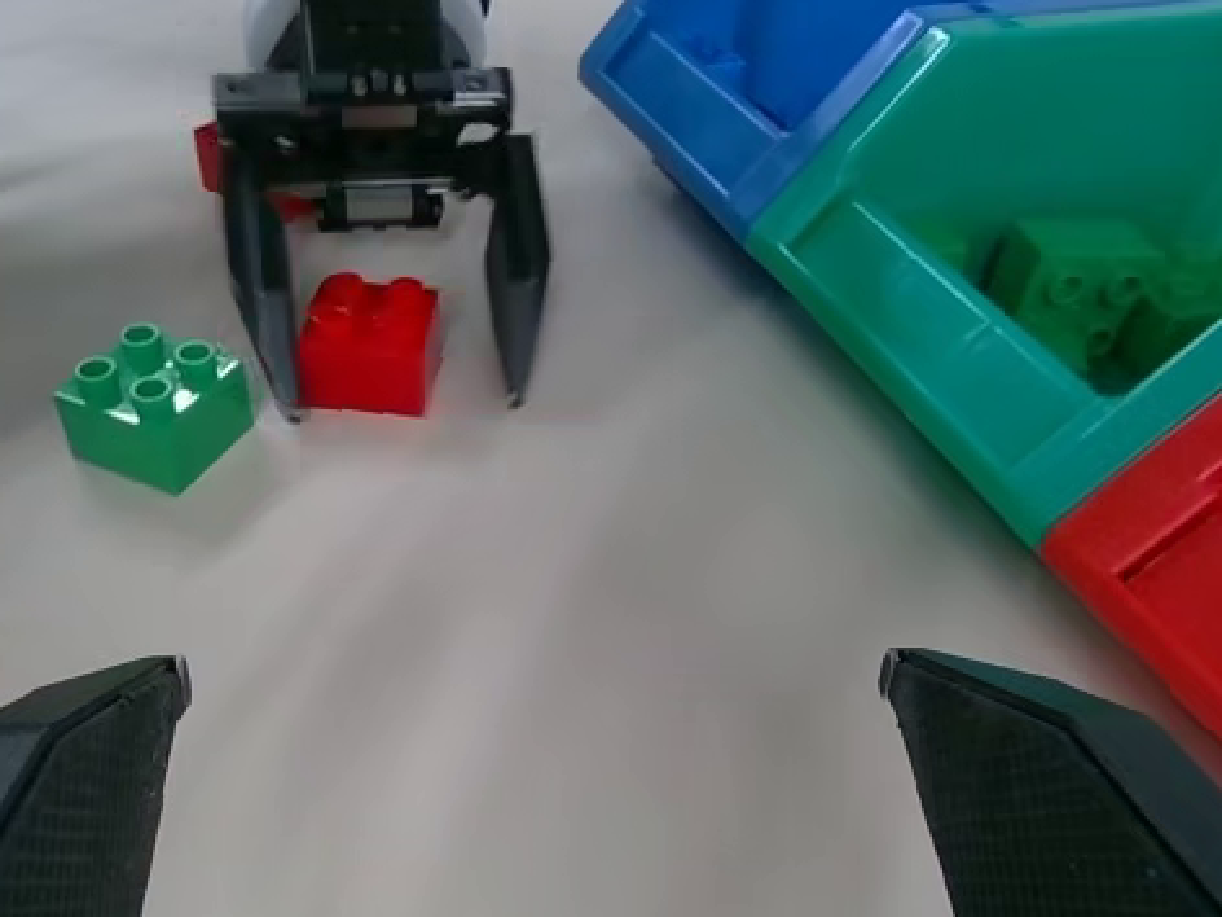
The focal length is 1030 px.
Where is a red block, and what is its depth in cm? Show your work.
Location: (366, 353)
Edge pixels: (298, 341), (438, 348)
Apparent size = √((438 - 298)² + (348 - 341)²) = 140 px
Physical size ≈ 3.4 cm
Distance from the camera = focal length × physical size / apparent size = 1030 × 3.4 / 140 = 25.0 cm
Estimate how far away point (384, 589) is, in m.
0.225
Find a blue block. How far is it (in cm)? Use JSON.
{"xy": [733, 112], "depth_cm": 28.1}
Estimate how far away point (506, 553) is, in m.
0.232
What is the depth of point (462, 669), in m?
0.210
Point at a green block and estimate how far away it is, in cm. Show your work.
Location: (154, 410)
Edge pixels: (96, 463), (213, 346)
Apparent size = √((213 - 96)² + (463 - 346)²) = 165 px
Physical size ≈ 3.9 cm
Distance from the camera = focal length × physical size / apparent size = 1030 × 3.9 / 165 = 24.3 cm
